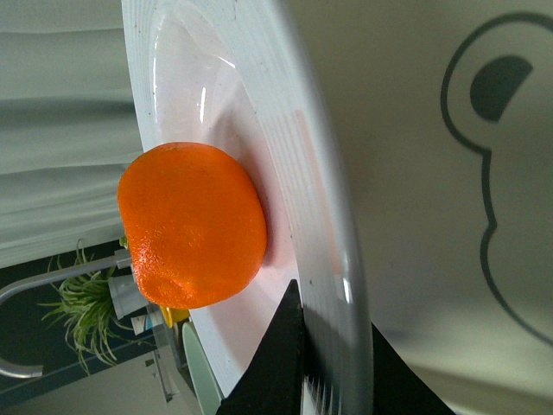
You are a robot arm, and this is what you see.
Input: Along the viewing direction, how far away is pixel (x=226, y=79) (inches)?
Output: 5.7 inches.
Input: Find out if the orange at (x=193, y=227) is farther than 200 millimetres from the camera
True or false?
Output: False.
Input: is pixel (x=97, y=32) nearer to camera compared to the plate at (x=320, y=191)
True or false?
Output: False.
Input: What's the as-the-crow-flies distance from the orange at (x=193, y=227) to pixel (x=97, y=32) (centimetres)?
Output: 20.1 centimetres.
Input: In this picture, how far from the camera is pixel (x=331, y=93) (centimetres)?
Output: 13.0 centimetres.
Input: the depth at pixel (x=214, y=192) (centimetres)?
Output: 13.8 centimetres.
